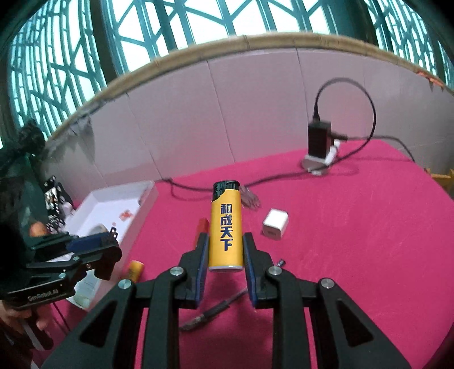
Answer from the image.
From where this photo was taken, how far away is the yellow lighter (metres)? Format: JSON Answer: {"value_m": 0.121}
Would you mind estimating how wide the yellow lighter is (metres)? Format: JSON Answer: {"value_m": 0.023}
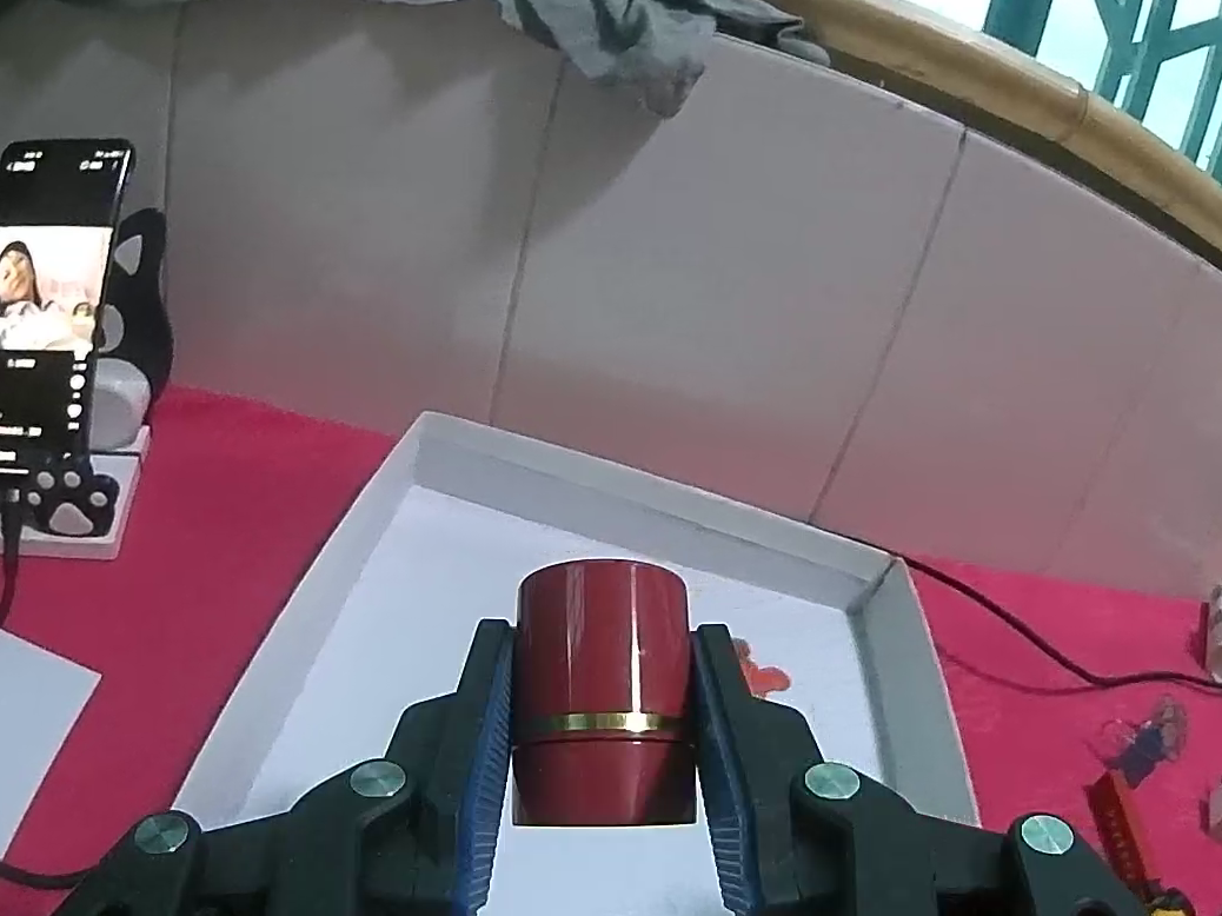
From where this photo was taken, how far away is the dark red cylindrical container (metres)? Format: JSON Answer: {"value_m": 0.097}
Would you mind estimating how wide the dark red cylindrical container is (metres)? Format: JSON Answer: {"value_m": 0.025}
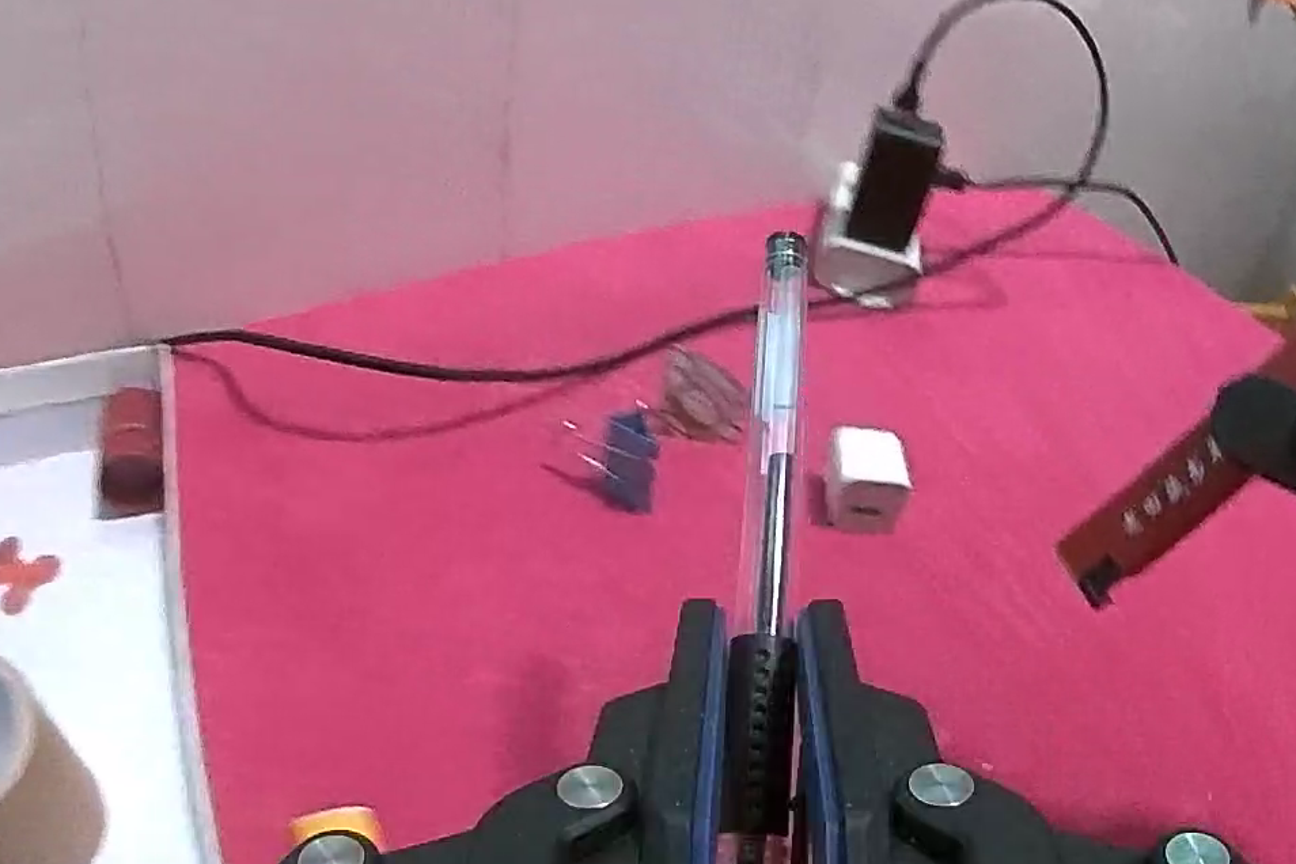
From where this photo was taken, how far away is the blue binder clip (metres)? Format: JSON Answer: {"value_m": 0.289}
